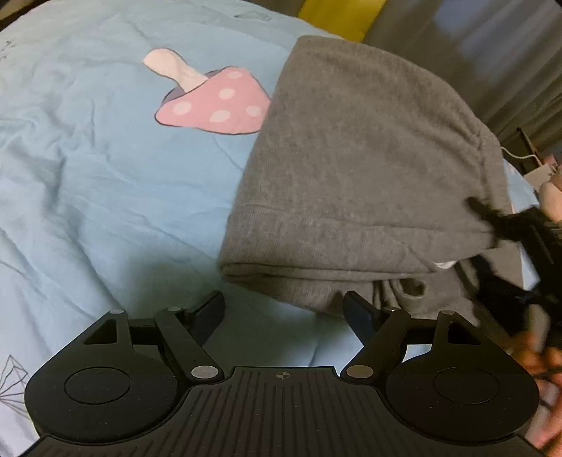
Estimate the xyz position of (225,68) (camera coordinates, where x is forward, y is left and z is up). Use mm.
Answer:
(229, 63, 172)

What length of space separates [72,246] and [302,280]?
15.4cm

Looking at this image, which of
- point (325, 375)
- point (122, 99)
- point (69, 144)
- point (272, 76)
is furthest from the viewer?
point (272, 76)

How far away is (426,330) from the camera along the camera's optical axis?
0.08 meters

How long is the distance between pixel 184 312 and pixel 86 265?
0.302ft

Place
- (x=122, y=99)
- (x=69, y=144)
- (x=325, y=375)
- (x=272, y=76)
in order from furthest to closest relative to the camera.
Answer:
(x=272, y=76), (x=122, y=99), (x=69, y=144), (x=325, y=375)

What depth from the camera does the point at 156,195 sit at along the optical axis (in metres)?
0.17

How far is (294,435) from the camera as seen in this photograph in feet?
0.14

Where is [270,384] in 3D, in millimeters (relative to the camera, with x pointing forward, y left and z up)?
(57, 4, -37)

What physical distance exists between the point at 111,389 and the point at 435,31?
52.00 inches

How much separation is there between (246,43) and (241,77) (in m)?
0.08

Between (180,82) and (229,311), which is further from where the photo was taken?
(180,82)

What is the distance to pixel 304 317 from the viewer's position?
174mm

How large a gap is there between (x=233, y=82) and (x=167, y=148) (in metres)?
0.10

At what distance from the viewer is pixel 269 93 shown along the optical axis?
0.23 m

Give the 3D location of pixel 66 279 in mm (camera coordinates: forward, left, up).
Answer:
(124, 142, -29)

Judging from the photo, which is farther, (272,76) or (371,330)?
(272,76)

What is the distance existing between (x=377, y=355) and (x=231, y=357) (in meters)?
0.11

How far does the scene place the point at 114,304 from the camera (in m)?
0.13

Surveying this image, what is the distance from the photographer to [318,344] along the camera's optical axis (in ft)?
0.56

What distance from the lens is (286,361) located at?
0.520 ft

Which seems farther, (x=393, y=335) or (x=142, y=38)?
(x=142, y=38)

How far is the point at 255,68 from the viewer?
0.24 metres
